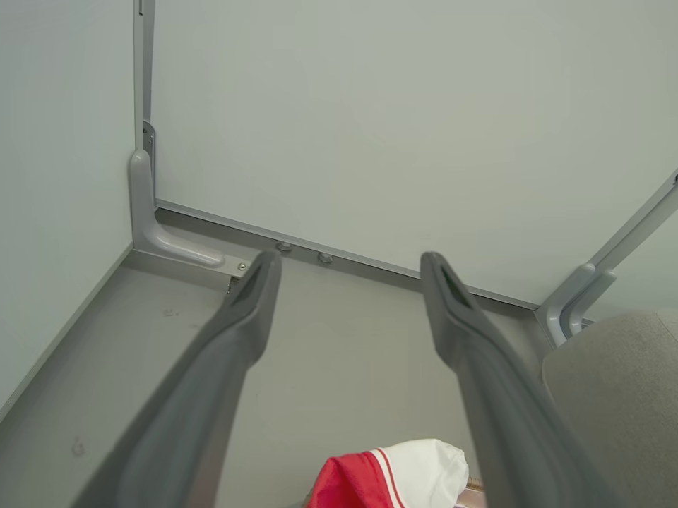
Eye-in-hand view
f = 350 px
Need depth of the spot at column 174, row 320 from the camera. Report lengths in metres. The depth is 0.600 m.
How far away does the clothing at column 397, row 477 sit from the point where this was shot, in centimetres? About 36.0 cm from the camera.
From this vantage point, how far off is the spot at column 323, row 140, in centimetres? Roughly 60.3 cm from the viewpoint.
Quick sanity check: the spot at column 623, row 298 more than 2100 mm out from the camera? no
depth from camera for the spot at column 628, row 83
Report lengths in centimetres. Close to 53.1 cm.
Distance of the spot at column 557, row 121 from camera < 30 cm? no
